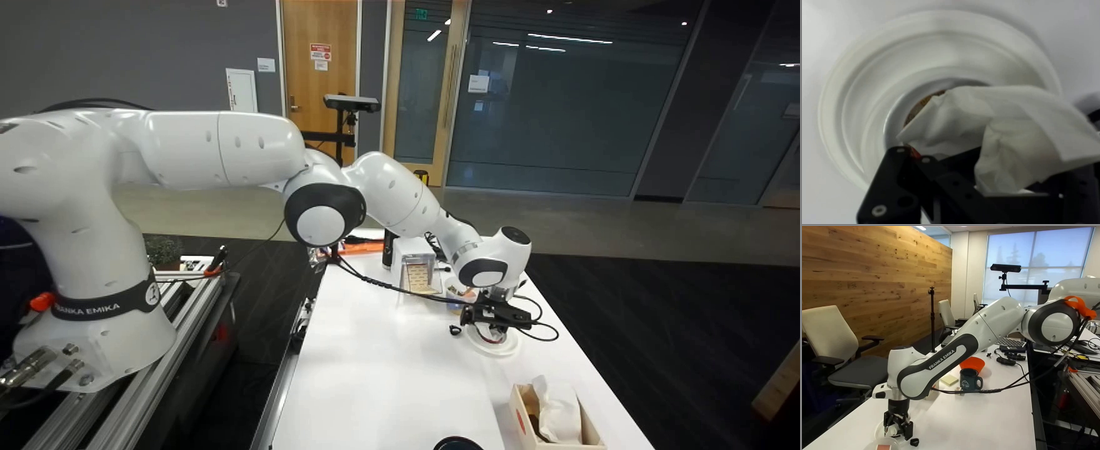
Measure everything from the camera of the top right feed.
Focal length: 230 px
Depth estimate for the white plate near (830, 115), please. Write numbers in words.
one hundred forty-one millimetres

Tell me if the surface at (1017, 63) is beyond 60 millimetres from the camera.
yes

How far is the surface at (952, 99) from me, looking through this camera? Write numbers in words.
one hundred thirty-nine millimetres

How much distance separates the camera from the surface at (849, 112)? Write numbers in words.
one hundred forty-two millimetres

